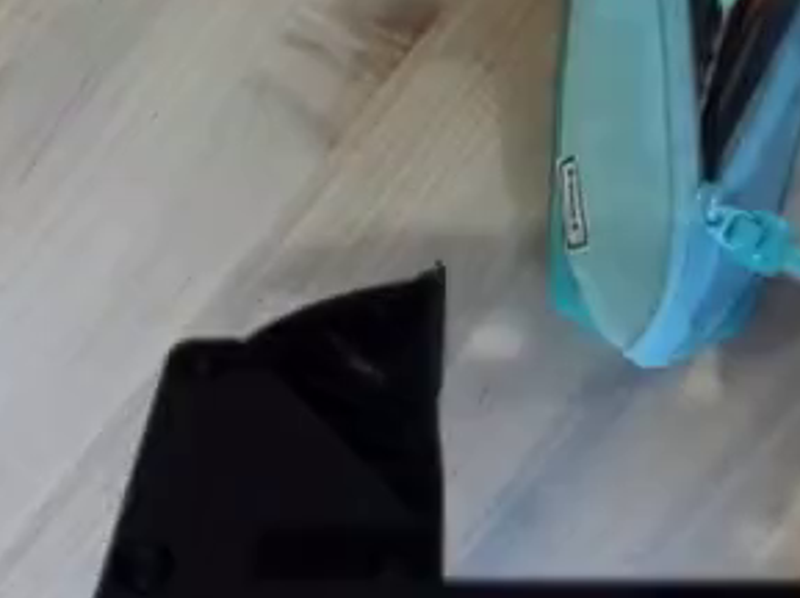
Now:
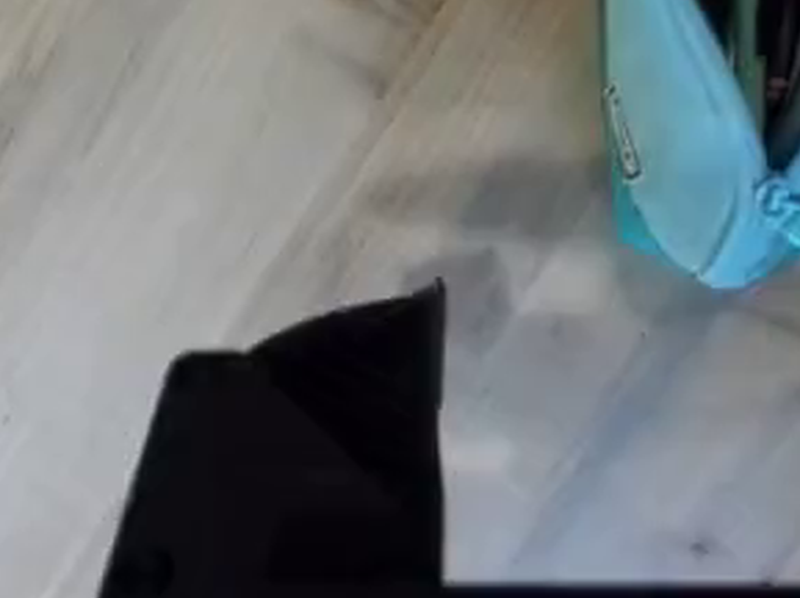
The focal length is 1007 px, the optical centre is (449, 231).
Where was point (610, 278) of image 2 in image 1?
[537, 350]
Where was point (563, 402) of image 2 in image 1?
[485, 464]
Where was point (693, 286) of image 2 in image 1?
[618, 363]
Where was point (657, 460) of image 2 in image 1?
[573, 528]
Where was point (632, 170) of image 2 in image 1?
[577, 240]
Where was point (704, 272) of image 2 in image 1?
[633, 346]
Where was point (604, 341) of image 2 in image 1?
[530, 406]
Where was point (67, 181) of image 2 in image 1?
[1, 204]
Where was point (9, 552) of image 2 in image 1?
out of view
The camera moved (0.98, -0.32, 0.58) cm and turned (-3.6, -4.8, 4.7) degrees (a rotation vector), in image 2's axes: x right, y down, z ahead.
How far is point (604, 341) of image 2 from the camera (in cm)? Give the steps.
Same point in image 1: (530, 406)
Lens distortion: small
Without the rotation = (530, 406) rotated by (3.6, 4.8, -4.7) degrees = (626, 332)
Disparity in x = 626 - 604 = 22 px
Pixels from centre = 626 - 449 = 177 px
Depth = (focal length * move right - pixels from centre * move ahead) / disparity = (1007 * 0.98 - 177 * 0.58) / 22 = (986.86 - 102.66) / 22 = 884.2 / 22 = 40.2 cm
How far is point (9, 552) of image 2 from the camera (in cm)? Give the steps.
Same point in image 1: out of view, so can't triangulate
Estimated depth ≈ 43.0 cm
